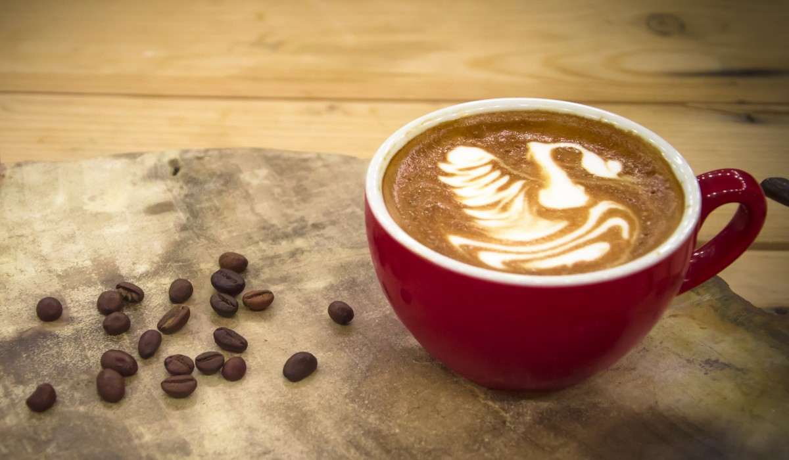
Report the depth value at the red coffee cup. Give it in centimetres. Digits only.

34.6

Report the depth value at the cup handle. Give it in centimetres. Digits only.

38.7

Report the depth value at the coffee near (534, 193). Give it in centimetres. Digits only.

38.8

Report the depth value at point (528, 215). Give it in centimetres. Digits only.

38.0

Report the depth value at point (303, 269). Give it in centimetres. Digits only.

43.5

